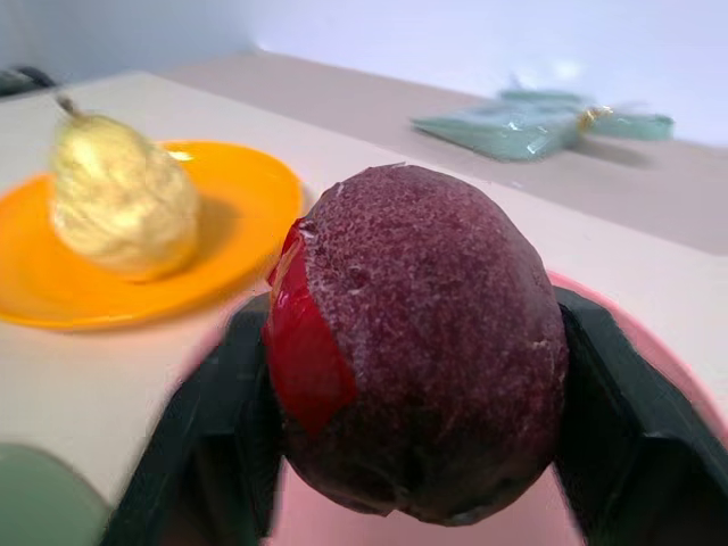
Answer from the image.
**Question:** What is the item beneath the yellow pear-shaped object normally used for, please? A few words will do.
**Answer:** Serving or holding food

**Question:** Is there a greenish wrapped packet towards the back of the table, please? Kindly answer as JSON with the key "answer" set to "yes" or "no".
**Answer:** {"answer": "yes"}

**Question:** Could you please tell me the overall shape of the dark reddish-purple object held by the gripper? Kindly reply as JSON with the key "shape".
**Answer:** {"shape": "round"}

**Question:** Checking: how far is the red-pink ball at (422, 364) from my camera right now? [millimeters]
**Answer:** 56 mm

